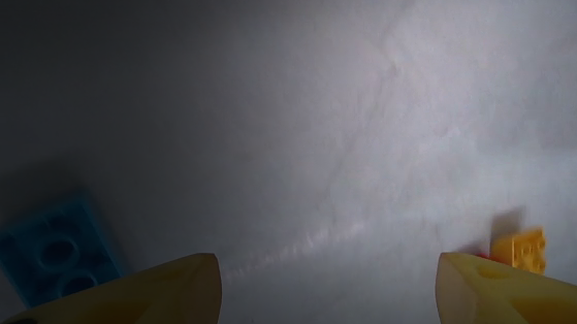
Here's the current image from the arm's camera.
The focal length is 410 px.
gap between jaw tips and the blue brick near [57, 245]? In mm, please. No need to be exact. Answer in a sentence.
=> It's 114 mm.
